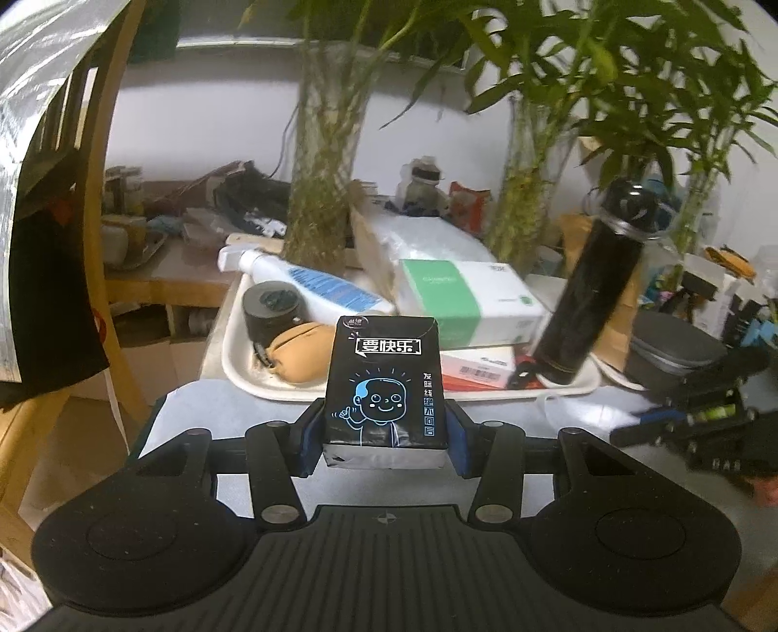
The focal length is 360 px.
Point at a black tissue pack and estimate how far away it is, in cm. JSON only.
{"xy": [383, 383], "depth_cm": 14.1}
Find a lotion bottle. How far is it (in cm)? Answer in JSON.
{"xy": [311, 282], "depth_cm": 37.2}
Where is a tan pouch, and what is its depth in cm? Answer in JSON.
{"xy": [302, 354], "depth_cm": 29.1}
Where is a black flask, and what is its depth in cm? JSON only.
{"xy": [592, 287], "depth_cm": 32.9}
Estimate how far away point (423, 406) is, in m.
0.13
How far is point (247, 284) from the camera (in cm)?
39.2
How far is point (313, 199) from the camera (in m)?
0.38
